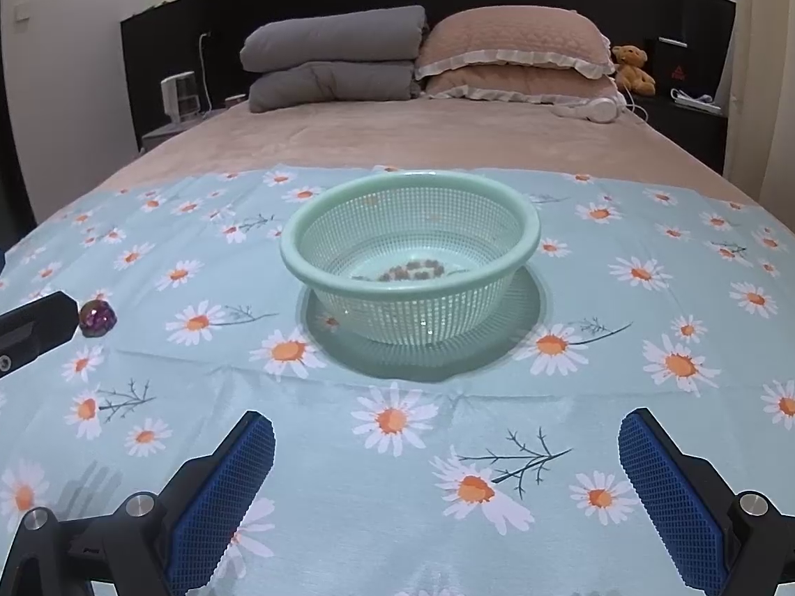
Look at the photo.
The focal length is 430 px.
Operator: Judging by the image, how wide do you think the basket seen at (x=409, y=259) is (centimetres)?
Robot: The real-world width of the basket seen at (x=409, y=259) is close to 17.3 cm.
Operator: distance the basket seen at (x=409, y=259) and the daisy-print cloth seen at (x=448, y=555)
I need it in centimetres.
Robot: The Euclidean distance from the basket seen at (x=409, y=259) to the daisy-print cloth seen at (x=448, y=555) measures 28.8 cm.
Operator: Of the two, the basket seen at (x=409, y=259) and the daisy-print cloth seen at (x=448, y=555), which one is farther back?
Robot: Of the basket seen at (x=409, y=259) and the daisy-print cloth seen at (x=448, y=555), the one sitting further away is the basket.
